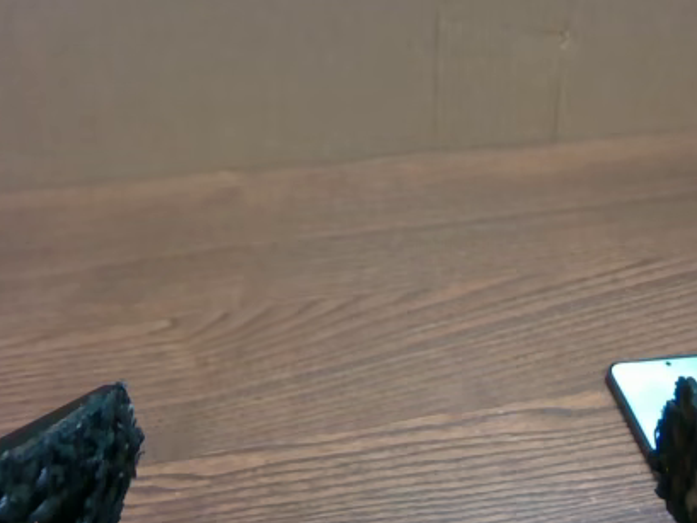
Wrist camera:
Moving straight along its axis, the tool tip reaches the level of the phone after 17.5cm.
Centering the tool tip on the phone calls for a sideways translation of 13.4cm to the right.
